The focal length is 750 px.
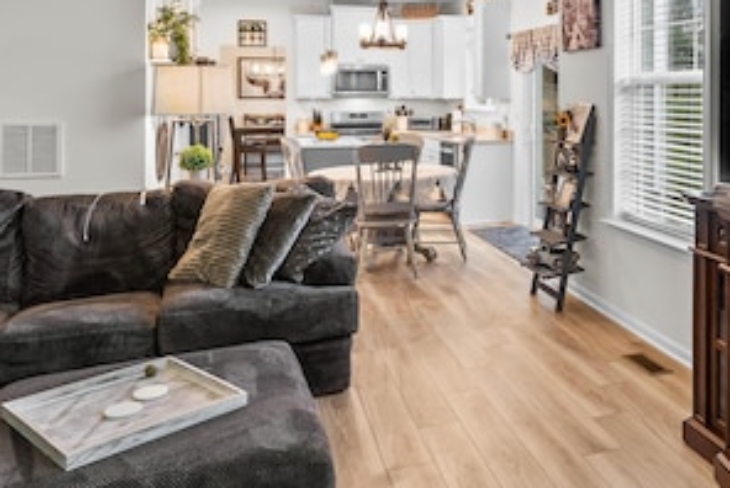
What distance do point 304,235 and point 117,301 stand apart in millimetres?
839

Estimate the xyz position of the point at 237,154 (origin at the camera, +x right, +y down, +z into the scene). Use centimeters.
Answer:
(-115, -88, 763)

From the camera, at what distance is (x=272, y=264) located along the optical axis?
3.55 metres

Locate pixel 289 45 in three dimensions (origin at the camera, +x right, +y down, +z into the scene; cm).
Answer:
(-84, -243, 949)

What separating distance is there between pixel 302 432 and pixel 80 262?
6.70 ft

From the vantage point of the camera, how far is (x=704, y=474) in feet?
8.22

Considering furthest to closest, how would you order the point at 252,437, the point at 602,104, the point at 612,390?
the point at 602,104 > the point at 612,390 > the point at 252,437

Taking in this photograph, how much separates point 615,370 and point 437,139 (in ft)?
14.8

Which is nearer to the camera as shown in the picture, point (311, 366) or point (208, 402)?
point (208, 402)

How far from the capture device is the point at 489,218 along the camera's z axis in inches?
314

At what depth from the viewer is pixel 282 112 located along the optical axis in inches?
374

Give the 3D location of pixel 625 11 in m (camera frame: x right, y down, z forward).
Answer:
(1.51, -1.36, 4.12)

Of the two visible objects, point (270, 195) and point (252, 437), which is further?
point (270, 195)

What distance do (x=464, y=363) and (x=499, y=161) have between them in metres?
4.42

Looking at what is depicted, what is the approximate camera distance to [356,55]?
9204mm

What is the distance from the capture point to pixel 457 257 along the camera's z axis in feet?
21.3

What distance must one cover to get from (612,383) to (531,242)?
3574 millimetres

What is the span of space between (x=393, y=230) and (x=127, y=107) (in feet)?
7.64

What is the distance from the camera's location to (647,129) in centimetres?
404

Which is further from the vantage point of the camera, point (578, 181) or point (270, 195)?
point (578, 181)

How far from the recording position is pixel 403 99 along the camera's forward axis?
31.7 ft

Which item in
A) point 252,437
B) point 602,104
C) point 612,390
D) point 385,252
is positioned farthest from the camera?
point 385,252

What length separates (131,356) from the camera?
3.33 meters
